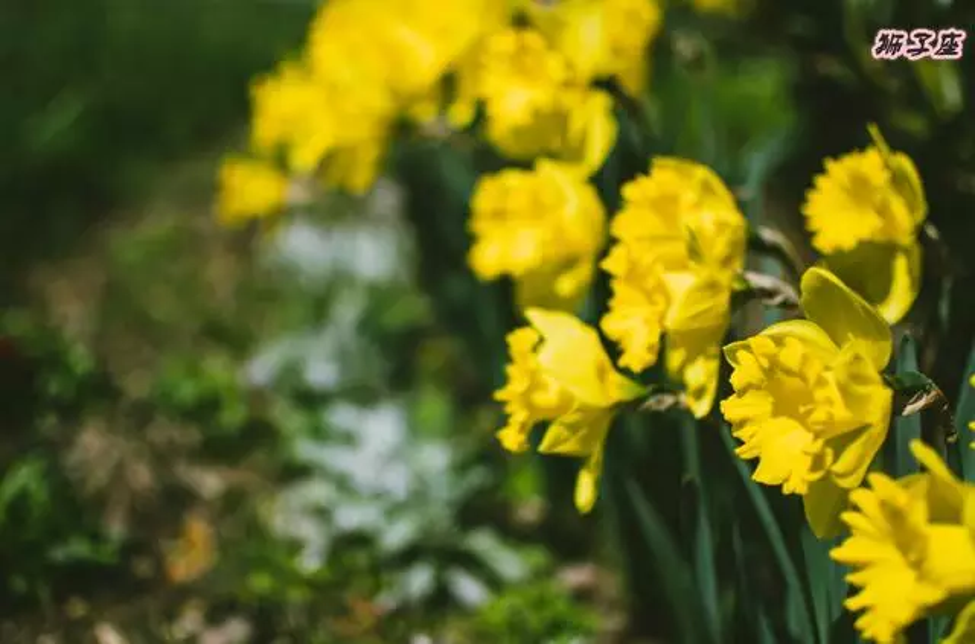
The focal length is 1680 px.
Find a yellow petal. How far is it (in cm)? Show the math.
Pixel: (579, 360)
Edges: (529, 309), (619, 402)
Size in the image = √((619 − 529)² + (402 − 309)²) = 129 px
Actual size ≈ 4.3 cm
Depth = focal length × actual size / size in the image = 1680 × 4.3 / 129 = 56.0 cm
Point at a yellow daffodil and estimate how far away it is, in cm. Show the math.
Pixel: (812, 396)
Edges: (812, 530), (827, 271)
Size in the image = √((827 − 812)² + (530 − 271)²) = 259 px
Actual size ≈ 7.7 cm
Depth = focal length × actual size / size in the image = 1680 × 7.7 / 259 = 49.9 cm
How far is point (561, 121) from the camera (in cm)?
65.4
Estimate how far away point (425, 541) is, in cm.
74.4
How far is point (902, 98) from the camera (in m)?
0.71
